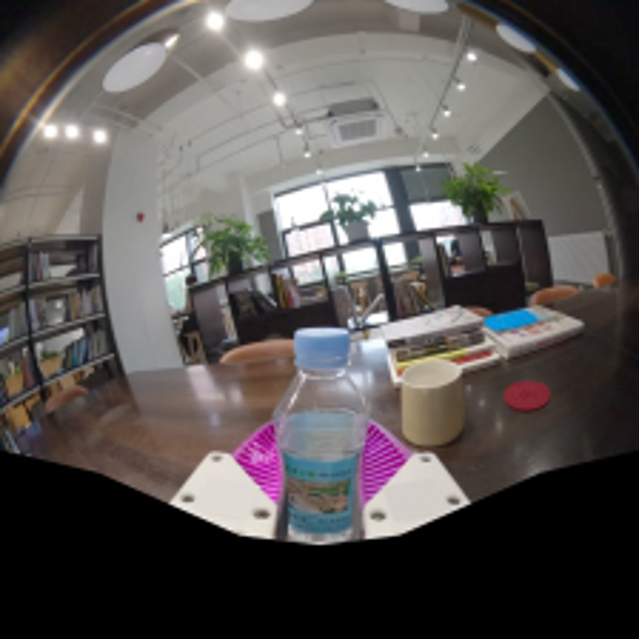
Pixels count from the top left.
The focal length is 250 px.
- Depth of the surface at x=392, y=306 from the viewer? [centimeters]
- 152.8 cm.
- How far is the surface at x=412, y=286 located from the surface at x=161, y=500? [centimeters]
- 166.3 cm.
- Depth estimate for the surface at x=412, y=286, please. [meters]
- 1.575 m.
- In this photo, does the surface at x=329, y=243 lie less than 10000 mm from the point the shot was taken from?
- Yes.
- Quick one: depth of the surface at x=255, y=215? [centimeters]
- 606.1 cm.
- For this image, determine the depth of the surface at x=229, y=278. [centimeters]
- 176.1 cm.
